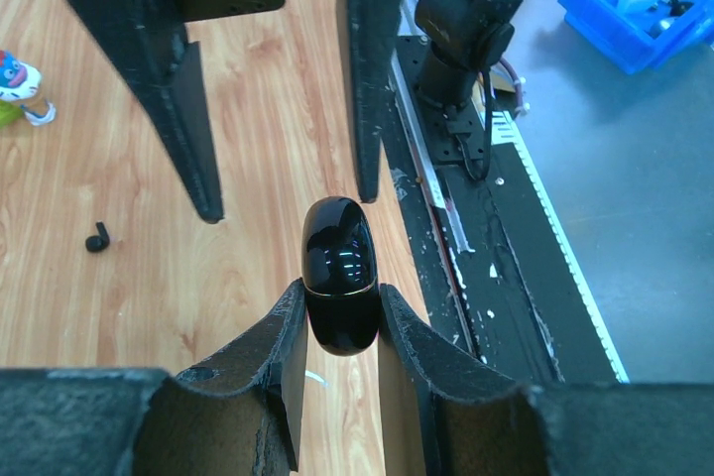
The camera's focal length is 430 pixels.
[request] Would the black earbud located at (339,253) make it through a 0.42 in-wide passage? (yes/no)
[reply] no
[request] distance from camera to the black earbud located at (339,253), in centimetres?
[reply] Estimated at 12.4 cm.
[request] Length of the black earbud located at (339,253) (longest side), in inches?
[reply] My estimate is 2.0 in.
